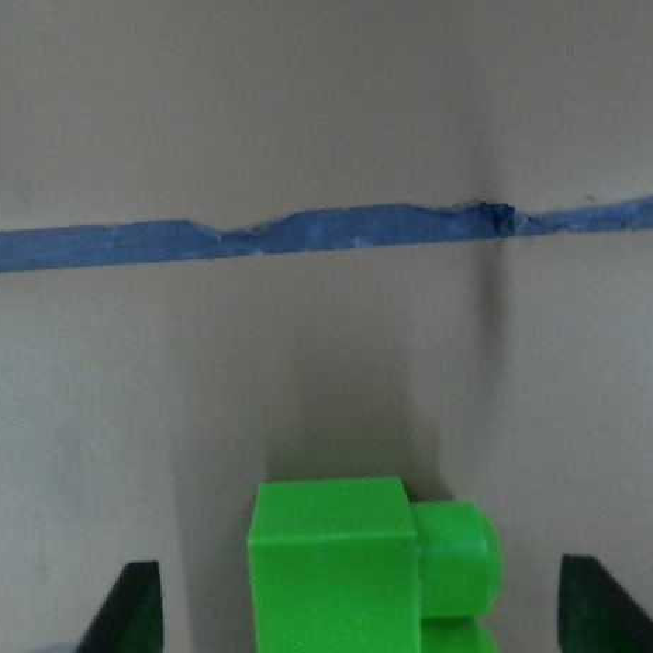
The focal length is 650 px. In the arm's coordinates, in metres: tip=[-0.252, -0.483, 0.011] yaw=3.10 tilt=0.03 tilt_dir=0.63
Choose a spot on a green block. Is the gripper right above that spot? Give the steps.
Green block: pixel (353, 563)
Spot straight below the gripper: (356, 573)
Offset right in the picture ≈ -0.001 m
Offset up in the picture ≈ 0.010 m
Picture right, in the arm's axes = (cos(yaw), sin(yaw)) = (cos(3.10), sin(3.10)) = (-0.999, 0.042)
Picture up, in the arm's axes = (-sin(yaw), cos(yaw)) = (-0.042, -0.999)
Move = offset right × picture right + offset up × picture up = -0.001 × (-0.999, 0.042) + 0.010 × (-0.042, -0.999) = (0.001, -0.010) m
Goal = tip + move = (-0.252, -0.483) + (0.001, -0.010) = (-0.251, -0.493) m
Distance to move = √(0.001² + (-0.010)²) = 0.010 m
Lined up (within 0.02 m)? 0.010 < 0.02, so yes
